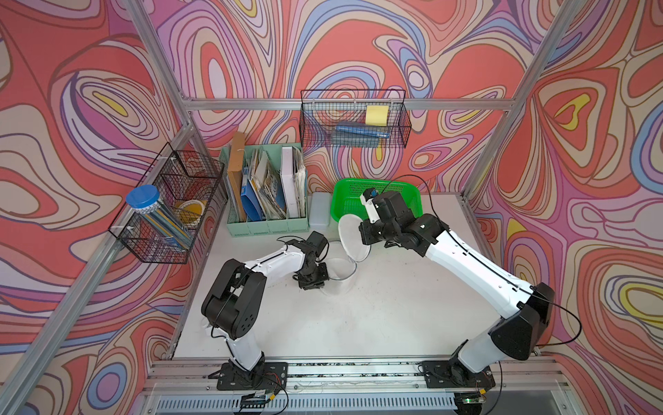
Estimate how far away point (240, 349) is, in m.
0.561
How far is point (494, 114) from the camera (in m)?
0.957
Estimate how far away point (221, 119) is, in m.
0.969
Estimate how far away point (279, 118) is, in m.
0.972
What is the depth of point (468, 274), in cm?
47.6
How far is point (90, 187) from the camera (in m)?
0.566
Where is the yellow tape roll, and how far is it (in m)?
(190, 212), 0.714 m
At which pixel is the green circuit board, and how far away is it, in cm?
(257, 400), 72.7 cm
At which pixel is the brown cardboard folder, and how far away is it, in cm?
(236, 147), 90.8 cm
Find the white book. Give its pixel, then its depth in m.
(292, 171), 0.940 m
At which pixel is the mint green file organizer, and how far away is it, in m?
(275, 186), 1.045 m
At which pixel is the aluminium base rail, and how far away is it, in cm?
(363, 385), 74.1 cm
